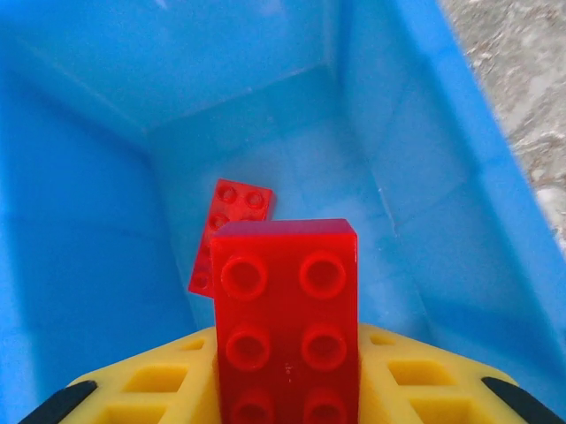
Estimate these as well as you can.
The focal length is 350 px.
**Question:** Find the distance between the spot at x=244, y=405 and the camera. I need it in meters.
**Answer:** 0.072 metres

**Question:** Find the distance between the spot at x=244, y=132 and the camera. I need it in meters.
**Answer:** 0.215 metres

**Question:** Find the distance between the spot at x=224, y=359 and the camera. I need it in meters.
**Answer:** 0.073 metres

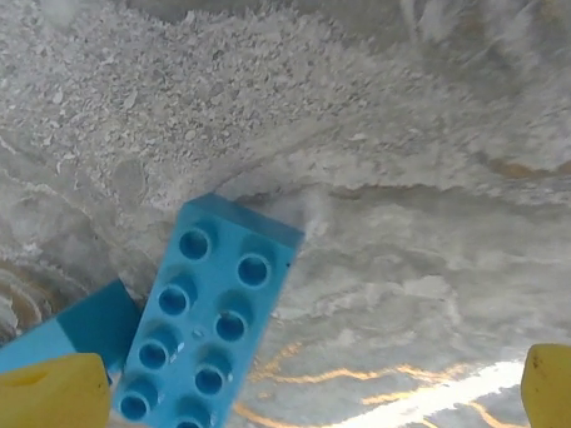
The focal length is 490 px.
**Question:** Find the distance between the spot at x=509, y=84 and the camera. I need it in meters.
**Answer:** 0.125 metres

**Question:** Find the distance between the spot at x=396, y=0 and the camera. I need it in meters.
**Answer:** 0.126 metres

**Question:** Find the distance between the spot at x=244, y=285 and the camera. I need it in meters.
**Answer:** 0.123 metres

